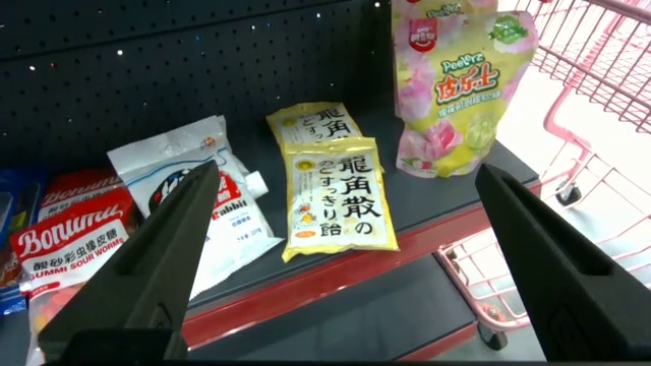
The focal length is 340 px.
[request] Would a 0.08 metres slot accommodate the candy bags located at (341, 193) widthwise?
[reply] Nope
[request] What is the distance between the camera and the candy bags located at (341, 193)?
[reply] 16 inches
